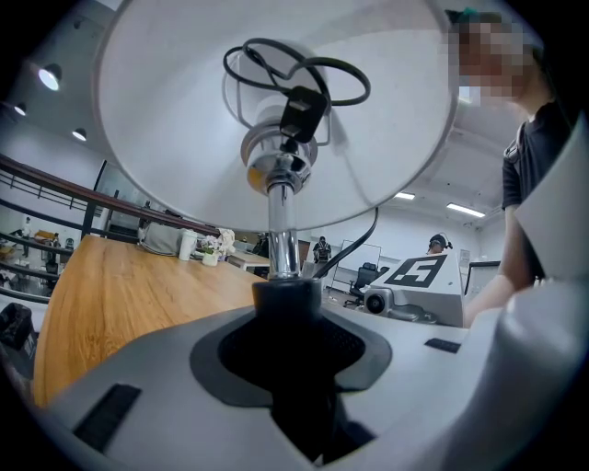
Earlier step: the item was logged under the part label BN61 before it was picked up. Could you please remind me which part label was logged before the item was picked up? The part label logged was BN61.
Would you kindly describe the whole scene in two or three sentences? A lamp with a white shade and a coiled black cord is held close to the camera, with a wooden surface to the left. A person in a dark top stands on the right, with the face blurred out. Behind them is a bright indoor room with ceiling lights, an office chair and other furniture.
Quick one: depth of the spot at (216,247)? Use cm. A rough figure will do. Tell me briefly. 84 cm, roughly.
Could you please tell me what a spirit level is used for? Checking whether a surface is level
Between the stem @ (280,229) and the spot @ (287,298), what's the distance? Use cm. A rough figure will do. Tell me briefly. Roughly 4 cm in a straight line.
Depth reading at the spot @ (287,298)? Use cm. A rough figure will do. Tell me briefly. I'd say 7 cm.
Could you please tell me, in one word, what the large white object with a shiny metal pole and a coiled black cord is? Lamp
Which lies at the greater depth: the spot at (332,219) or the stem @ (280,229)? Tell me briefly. I'd go with the spot at (332,219).
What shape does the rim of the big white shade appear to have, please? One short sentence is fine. The rim of the shade looks round.
